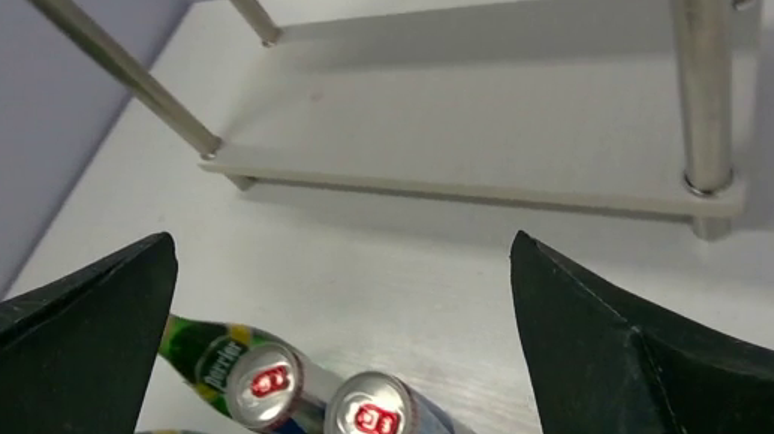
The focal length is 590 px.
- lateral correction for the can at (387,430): Right.
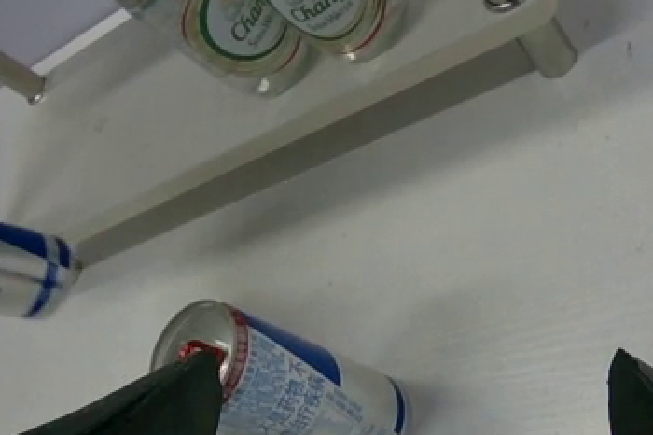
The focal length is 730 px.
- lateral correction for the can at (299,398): Left.
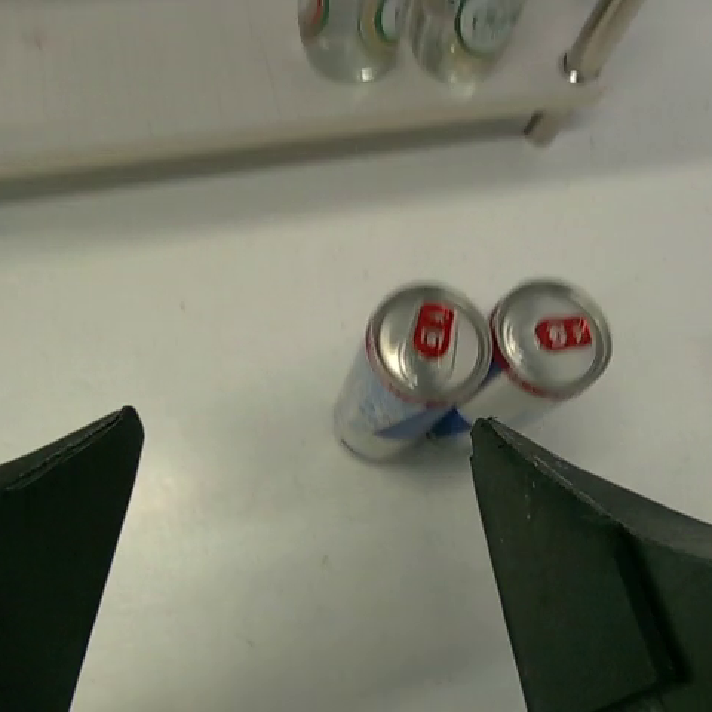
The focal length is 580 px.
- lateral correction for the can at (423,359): Right.
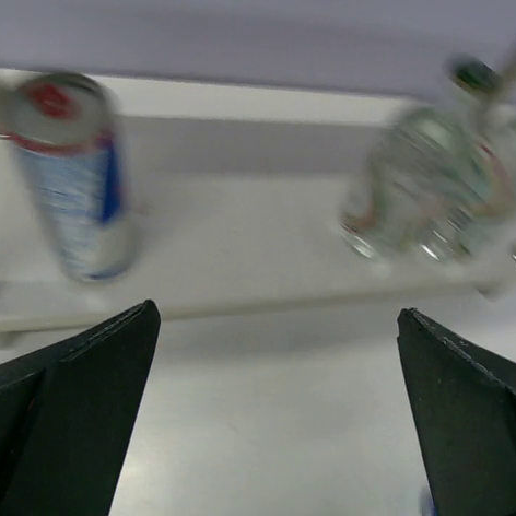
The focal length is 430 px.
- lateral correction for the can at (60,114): Left.
